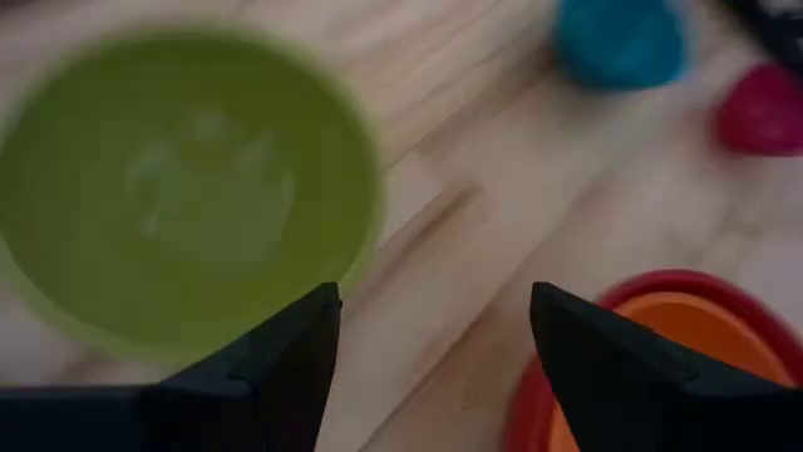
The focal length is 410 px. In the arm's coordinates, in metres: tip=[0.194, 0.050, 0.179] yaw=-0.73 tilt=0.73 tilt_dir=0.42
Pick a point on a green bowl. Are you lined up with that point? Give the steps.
Green bowl: at (191, 196)
Going straight down, the gripper lands at: (326, 336)
Offset right in the picture ≈ -0.097 m
Offset up in the picture ≈ 0.090 m
Picture right, in the arm's axes = (cos(yaw), sin(yaw)) = (cos(-0.73), sin(-0.73)) = (0.745, -0.667)
Picture up, in the arm's axes = (-sin(yaw), cos(yaw)) = (0.667, 0.745)
Move = offset right × picture right + offset up × picture up = -0.097 × (0.745, -0.667) + 0.090 × (0.667, 0.745) = (-0.012, 0.132) m
Goal = tip + move = (0.194, 0.050) + (-0.012, 0.132) = (0.182, 0.182) m
Distance to move = √((-0.012)² + 0.132²) = 0.133 m
Lined up (within 0.02 m)? 0.133 ≥ 0.02, so no
